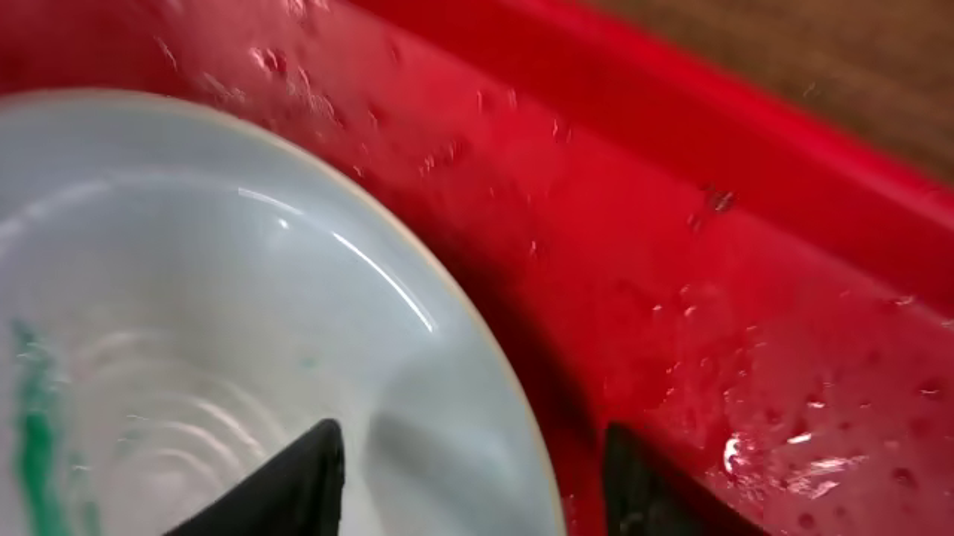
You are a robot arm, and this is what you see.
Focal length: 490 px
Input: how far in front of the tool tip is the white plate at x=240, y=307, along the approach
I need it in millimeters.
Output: 18 millimeters
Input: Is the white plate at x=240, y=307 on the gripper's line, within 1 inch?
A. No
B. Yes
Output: A
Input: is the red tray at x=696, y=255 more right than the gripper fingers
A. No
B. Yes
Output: B
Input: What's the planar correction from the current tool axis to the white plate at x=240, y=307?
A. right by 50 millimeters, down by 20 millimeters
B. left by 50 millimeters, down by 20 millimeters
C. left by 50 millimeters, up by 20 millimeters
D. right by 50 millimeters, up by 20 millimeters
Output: C
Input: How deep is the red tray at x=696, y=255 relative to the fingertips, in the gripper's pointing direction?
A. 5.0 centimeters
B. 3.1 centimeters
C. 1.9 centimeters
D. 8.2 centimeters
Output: C
